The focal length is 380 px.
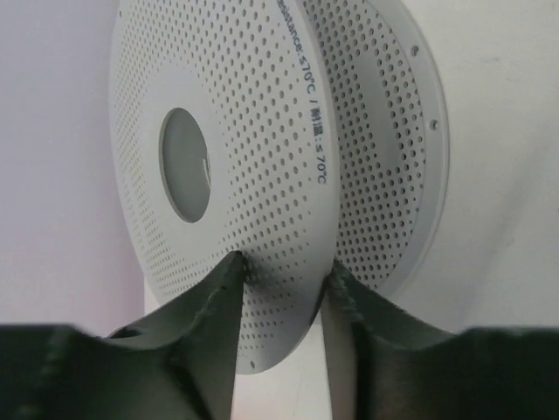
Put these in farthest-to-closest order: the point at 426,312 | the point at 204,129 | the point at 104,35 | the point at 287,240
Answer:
the point at 104,35 > the point at 426,312 > the point at 204,129 > the point at 287,240

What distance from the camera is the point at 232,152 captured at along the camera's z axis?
0.467 feet

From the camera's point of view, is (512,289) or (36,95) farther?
(36,95)

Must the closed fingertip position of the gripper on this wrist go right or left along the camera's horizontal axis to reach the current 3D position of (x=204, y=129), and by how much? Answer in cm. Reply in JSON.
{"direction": "left", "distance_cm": 3.1}

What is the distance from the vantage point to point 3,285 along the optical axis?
0.378m

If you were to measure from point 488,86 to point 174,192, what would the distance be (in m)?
0.146

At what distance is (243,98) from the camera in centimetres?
13.3

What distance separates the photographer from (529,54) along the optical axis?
0.125 metres

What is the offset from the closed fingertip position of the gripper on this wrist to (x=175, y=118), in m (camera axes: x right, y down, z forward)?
(-0.049, -0.064, 0.027)

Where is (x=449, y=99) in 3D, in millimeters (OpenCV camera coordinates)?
(68, -44, 150)

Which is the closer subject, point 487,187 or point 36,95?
point 487,187

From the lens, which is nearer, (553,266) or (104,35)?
(553,266)

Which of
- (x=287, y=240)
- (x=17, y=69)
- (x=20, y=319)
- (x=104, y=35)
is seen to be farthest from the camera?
(x=20, y=319)

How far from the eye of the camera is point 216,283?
0.337 feet

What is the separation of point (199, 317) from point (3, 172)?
0.351 metres

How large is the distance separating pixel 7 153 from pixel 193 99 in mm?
273

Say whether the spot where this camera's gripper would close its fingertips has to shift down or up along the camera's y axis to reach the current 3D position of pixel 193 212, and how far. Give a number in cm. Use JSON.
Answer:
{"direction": "up", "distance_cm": 2.1}

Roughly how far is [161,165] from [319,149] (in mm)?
109

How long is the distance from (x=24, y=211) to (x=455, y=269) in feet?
1.249

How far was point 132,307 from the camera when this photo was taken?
485mm

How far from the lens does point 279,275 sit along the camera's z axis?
0.132 meters

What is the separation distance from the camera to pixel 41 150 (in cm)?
34.9

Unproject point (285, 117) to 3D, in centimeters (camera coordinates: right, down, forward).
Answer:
(0.1, -2.9, 11.8)

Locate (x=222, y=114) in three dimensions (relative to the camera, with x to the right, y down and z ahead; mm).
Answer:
(-22, -36, 143)

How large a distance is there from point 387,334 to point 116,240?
1.371ft

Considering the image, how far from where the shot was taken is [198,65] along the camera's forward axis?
0.485ft

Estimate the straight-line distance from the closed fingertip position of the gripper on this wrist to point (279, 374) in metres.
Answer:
0.171
